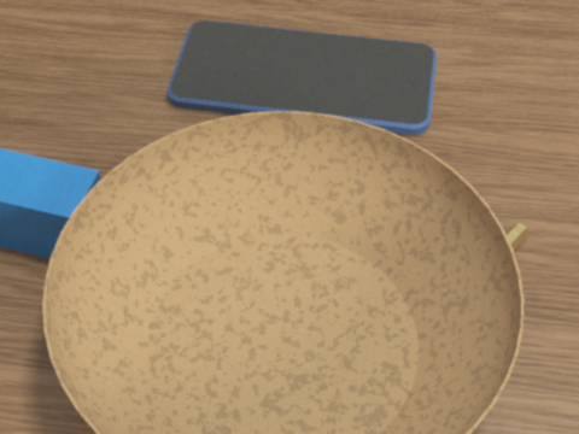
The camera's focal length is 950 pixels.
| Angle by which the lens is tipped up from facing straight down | 40 degrees |
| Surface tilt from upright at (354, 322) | 90 degrees |
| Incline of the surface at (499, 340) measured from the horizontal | 62 degrees |
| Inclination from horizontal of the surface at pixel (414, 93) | 0 degrees |
